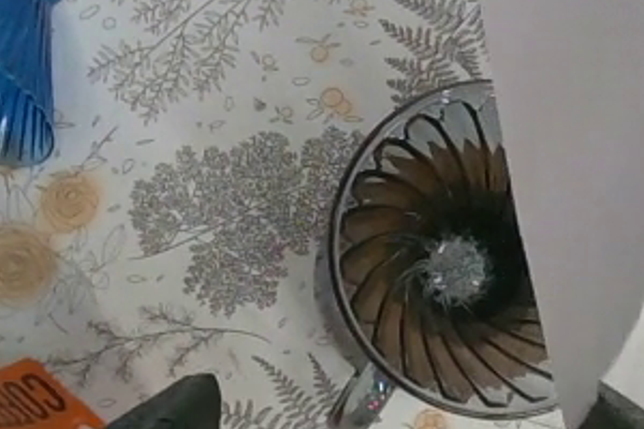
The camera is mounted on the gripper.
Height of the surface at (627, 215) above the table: 31.2 cm
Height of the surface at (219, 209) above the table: 0.0 cm
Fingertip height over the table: 27.7 cm
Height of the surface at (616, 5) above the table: 32.5 cm
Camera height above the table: 42.7 cm
